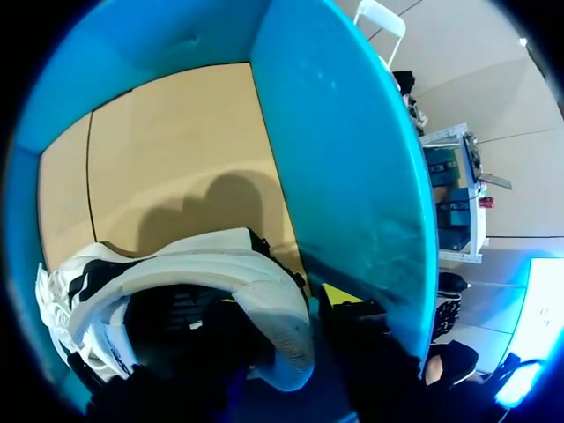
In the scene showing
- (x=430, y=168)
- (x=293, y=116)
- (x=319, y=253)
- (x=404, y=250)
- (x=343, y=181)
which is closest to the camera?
(x=404, y=250)

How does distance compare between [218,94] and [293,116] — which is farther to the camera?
[218,94]

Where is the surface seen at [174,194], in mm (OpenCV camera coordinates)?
(-107, -20, 140)

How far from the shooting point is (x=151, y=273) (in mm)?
65

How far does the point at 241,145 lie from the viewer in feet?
0.536

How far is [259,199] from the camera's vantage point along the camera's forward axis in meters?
0.170

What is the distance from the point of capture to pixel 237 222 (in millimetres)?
162

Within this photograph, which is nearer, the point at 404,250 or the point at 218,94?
the point at 404,250

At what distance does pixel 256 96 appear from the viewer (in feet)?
0.550

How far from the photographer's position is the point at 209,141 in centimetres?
15.1

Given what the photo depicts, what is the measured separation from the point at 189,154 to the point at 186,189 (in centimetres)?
3.2

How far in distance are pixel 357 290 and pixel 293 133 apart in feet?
0.392

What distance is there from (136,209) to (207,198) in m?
0.074

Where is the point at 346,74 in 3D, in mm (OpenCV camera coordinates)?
(24, -67, 66)

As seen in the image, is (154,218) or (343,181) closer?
(343,181)

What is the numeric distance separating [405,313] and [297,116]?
0.456 feet

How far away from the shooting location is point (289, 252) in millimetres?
181

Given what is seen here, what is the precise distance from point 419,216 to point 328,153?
6.2cm

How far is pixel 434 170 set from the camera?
917 mm

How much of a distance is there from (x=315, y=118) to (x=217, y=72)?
150mm

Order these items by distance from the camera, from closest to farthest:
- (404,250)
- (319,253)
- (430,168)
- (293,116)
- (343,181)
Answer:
(404,250), (343,181), (293,116), (319,253), (430,168)

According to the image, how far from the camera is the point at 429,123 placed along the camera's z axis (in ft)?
4.477

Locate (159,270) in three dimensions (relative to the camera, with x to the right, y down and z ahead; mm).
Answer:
(-63, 25, 67)
